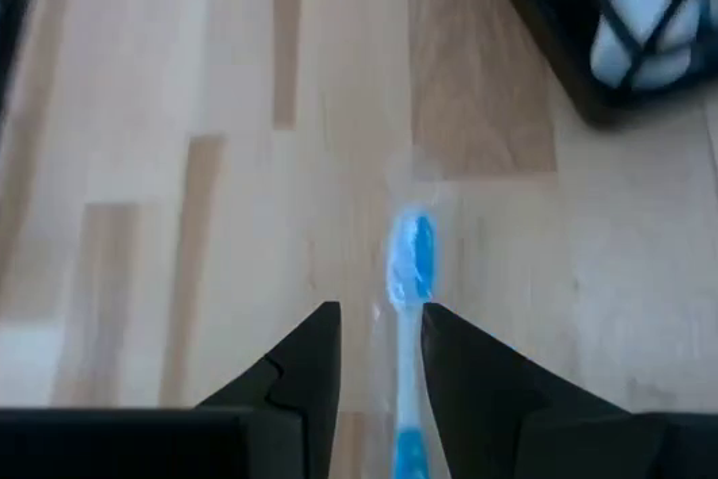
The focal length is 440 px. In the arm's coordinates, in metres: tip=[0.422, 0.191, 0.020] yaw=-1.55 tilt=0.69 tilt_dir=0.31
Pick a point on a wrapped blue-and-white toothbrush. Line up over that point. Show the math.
Wrapped blue-and-white toothbrush: pixel (411, 272)
Spot straight below the gripper: (395, 330)
Offset right in the picture ≈ 0.006 m
Offset up in the picture ≈ 0.018 m
Picture right, in the arm's axes = (cos(yaw), sin(yaw)) = (cos(-1.55), sin(-1.55)) = (0.021, -1.000)
Picture up, in the arm's axes = (-sin(yaw), cos(yaw)) = (1.000, 0.021)
Move = offset right × picture right + offset up × picture up = 0.006 × (0.021, -1.000) + 0.018 × (1.000, 0.021) = (0.018, -0.006) m
New position = tip + move = (0.422, 0.191) + (0.018, -0.006) = (0.440, 0.185) m
Distance to move = √(0.018² + (-0.006)²) = 0.019 m
Lined up before the move (within 0.02 m)? 0.019 < 0.02, so yes
